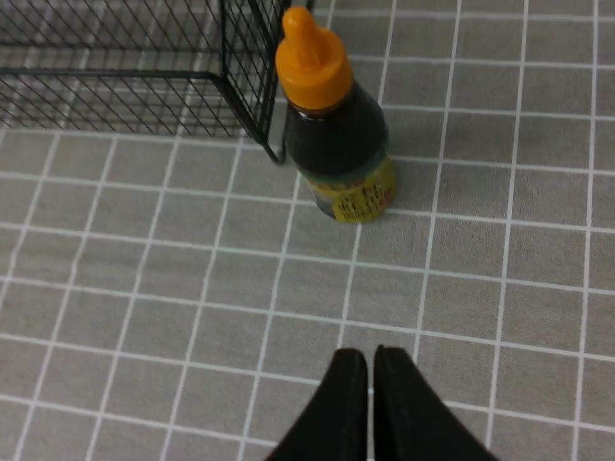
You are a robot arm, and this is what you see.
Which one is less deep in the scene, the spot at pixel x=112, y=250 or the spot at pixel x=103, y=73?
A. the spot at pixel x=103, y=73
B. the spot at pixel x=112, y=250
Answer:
A
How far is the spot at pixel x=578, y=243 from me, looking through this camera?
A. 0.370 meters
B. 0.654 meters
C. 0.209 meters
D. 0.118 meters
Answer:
A
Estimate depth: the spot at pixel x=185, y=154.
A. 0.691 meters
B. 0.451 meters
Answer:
B
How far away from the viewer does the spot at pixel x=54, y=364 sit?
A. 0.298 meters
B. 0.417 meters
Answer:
B
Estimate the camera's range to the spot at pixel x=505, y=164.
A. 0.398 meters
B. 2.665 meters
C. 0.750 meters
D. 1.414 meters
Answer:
A
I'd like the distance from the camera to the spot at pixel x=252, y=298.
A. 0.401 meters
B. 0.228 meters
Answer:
A
